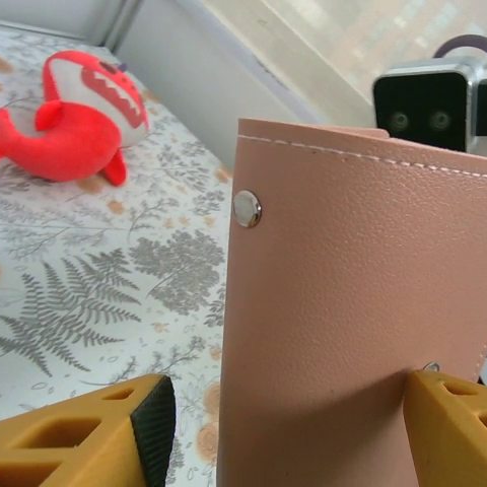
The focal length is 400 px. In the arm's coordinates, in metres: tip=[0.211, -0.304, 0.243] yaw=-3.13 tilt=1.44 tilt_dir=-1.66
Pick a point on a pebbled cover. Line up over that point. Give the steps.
Pebbled cover: pixel (379, 268)
Going straight down, the gripper lands at: (288, 392)
Error right in the picture: about -0.006 m (measured parallel to the ground, though from here the point appears right of the landing spot)
Error up in the picture: about 0.006 m
Picture right, in the arm's axes = (cos(yaw), sin(yaw)) = (cos(-3.13), sin(-3.13)) = (-1.000, -0.012)
Picture up, in the arm's axes = (-sin(yaw), cos(yaw)) = (0.012, -1.000)
Move = error right * picture right + error up * picture up = -0.006 * (-1.000, -0.012) + 0.006 * (0.012, -1.000) = (0.006, -0.006) m
Target = tip + move = (0.211, -0.304) + (0.006, -0.006) = (0.217, -0.310) m
Length of the move = sqrt(0.006^2 + (-0.006)^2) = 0.008 m
Lined up before the move (within 0.02 m)? 0.008 < 0.02, so yes
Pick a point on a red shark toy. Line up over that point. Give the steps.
Red shark toy: pixel (91, 116)
Going straight down, the gripper lands at: (288, 392)
Error right in the picture: about -0.137 m
Error up in the picture: about 0.371 m
Picture right, in the arm's axes = (cos(yaw), sin(yaw)) = (cos(-3.13), sin(-3.13)) = (-1.000, -0.012)
Picture up, in the arm's axes = (-sin(yaw), cos(yaw)) = (0.012, -1.000)
Move = error right * picture right + error up * picture up = -0.137 * (-1.000, -0.012) + 0.371 * (0.012, -1.000) = (0.141, -0.369) m
Target = tip + move = (0.211, -0.304) + (0.141, -0.369) = (0.352, -0.673) m
Length of the move = sqrt(0.141^2 + (-0.369)^2) = 0.395 m
Lined up before the move (within 0.02 m)? 0.395 >= 0.02, so no
